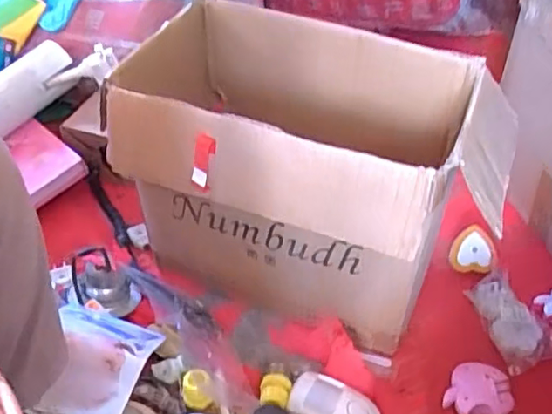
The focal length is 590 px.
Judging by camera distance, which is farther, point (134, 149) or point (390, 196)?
point (134, 149)

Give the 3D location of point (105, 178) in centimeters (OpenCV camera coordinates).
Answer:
(-28.0, -4.6, 98.2)

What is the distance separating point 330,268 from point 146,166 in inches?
9.19

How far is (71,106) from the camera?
1.021 meters

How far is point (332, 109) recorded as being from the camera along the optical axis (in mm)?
762

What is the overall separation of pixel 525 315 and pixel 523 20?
15.37 inches

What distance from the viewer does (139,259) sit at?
863 mm

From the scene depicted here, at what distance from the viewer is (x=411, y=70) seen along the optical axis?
2.190 feet

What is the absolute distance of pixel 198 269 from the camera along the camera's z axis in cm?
81.7

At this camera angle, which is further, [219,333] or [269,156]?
[219,333]

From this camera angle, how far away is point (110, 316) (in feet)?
2.406

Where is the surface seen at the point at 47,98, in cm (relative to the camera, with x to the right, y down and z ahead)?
(-37.6, -17.7, 99.8)

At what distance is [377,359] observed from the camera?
2.451ft

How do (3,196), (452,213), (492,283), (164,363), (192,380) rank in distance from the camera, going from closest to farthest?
1. (3,196)
2. (192,380)
3. (164,363)
4. (492,283)
5. (452,213)

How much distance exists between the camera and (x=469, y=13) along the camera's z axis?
1242mm

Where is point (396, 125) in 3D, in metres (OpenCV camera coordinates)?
(0.151, -0.101, 0.745)

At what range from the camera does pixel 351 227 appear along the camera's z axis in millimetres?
579

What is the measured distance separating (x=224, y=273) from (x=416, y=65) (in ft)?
1.161

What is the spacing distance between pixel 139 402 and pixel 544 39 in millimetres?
676

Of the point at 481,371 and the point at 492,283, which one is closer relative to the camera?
the point at 481,371

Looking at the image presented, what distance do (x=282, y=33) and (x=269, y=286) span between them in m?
0.308

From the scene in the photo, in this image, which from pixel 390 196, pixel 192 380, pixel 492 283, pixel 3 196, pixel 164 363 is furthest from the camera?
pixel 492 283

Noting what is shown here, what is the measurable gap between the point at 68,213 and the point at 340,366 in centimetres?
49.6
